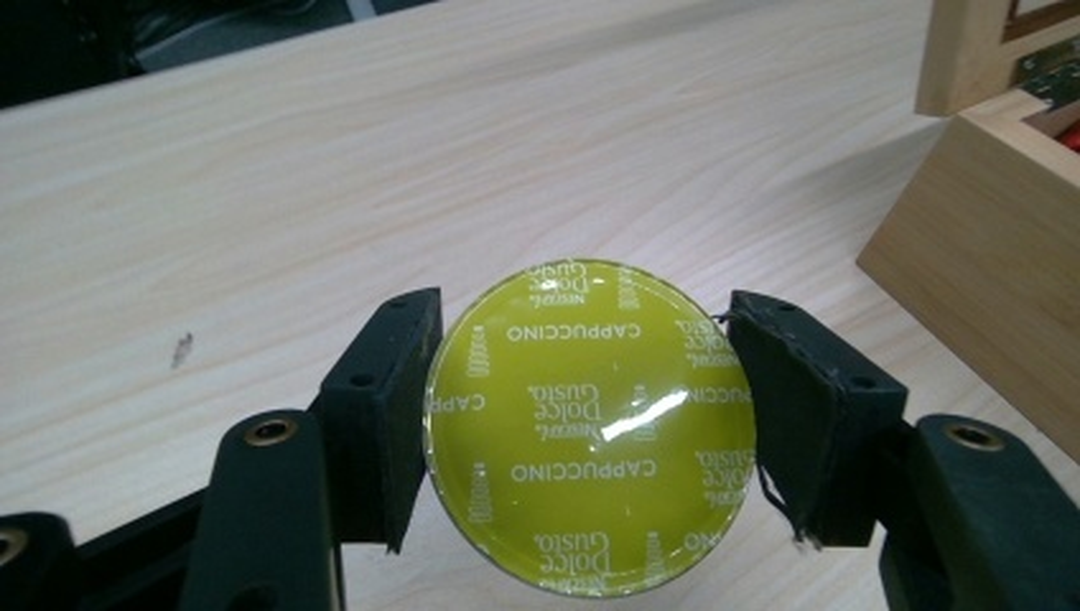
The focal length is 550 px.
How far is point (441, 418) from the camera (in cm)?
7.6
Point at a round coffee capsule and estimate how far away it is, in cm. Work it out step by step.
Location: (589, 408)
Edge pixels: (426, 427), (752, 427)
Span in pixels = 752 - 426 = 326 px
Physical span ≈ 4.5 cm
Depth = focal length × physical span / span in pixels = 550 × 4.5 / 326 = 7.6 cm
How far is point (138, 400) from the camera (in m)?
0.199
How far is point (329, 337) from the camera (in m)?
0.214
